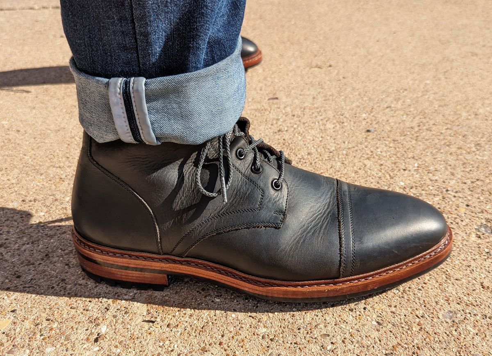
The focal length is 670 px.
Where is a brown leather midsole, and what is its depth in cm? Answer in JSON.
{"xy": [240, 280], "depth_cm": 55.4}
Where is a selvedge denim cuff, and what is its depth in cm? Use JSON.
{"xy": [162, 104], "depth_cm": 48.4}
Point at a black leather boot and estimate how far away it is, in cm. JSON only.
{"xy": [243, 221], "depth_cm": 53.7}
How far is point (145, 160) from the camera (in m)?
0.517
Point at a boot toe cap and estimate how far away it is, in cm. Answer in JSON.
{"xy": [391, 227], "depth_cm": 55.3}
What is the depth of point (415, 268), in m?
0.553
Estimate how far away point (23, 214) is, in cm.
66.4
